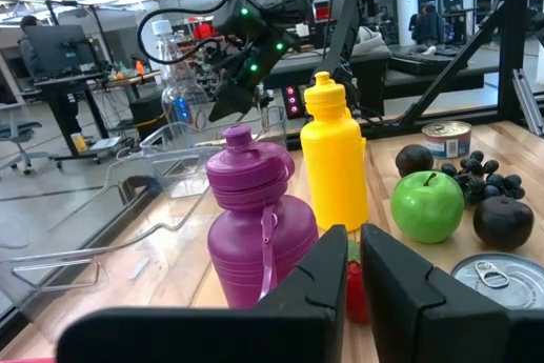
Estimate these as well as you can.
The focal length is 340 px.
For the green apple, the stationary target, which direction must the purple bottle at column 262, row 235 be moved horizontally in the image?

right

Is the axis the gripper points along within 22 mm of the yellow bottle at column 333, row 141? (Y/N)

N

What should the robot do to move the yellow bottle at column 333, row 141 to where the red strawberry at column 356, row 301 is? Give the distances along the camera's left/right, up/down and forward/back. [millimetres]

right 17, down 145, back 97

Tell me if the purple bottle at column 262, row 235 is up or down from the red strawberry at column 356, row 301 in this photo.

up

in the picture, is the red strawberry at column 356, row 301 down or up relative to the green apple?

down

Does sliding the green apple across to the purple bottle at column 262, row 235 bring it closer to the camera or take it farther from the camera?

closer

